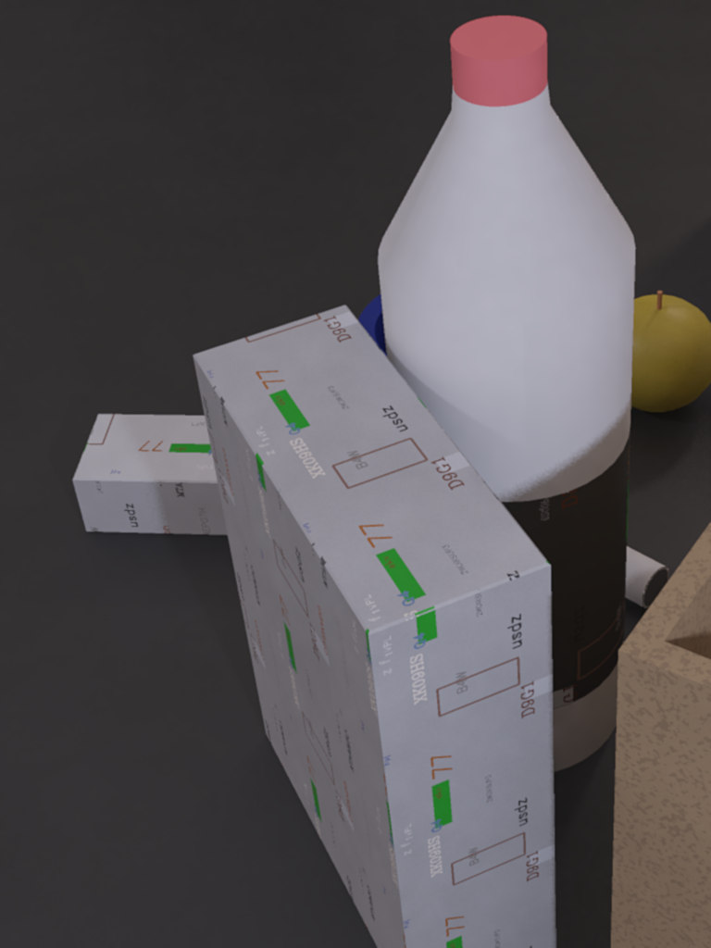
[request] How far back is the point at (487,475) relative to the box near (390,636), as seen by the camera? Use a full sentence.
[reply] How much farther the point at (487,475) is than the box near (390,636) from the camera: 4.1 in.
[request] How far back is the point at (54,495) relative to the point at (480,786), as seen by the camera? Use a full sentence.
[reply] How much farther the point at (54,495) is than the point at (480,786) from the camera: 12.3 in.
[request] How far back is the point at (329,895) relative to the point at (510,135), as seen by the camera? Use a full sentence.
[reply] How much farther the point at (329,895) is than the point at (510,135) from the camera: 5.1 in.
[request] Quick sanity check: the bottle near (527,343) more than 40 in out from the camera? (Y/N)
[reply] N.
